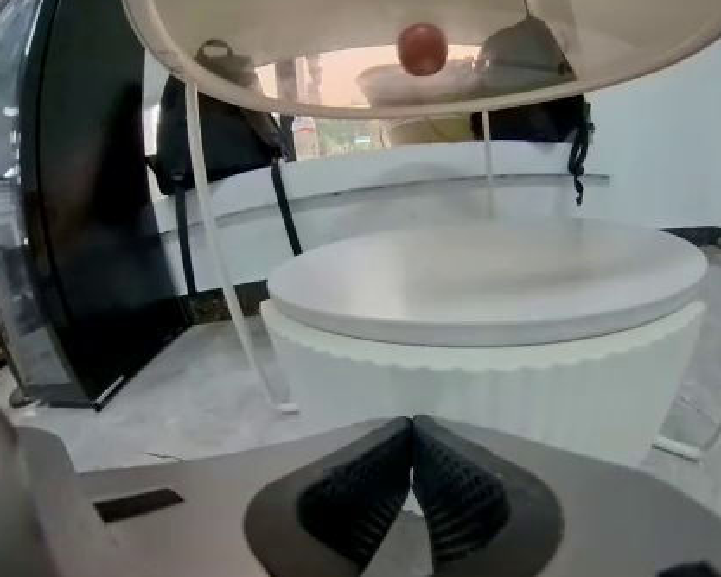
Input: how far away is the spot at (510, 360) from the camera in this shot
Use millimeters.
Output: I'd say 97mm.
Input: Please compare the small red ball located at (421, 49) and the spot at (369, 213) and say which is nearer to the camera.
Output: The small red ball located at (421, 49) is in front.
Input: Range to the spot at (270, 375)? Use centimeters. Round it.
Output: Maybe 47cm.
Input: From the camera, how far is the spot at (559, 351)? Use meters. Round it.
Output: 0.09m.
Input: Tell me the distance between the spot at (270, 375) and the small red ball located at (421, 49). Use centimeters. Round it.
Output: My estimate is 59cm.
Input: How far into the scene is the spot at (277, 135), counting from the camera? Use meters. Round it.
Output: 0.67m from the camera.
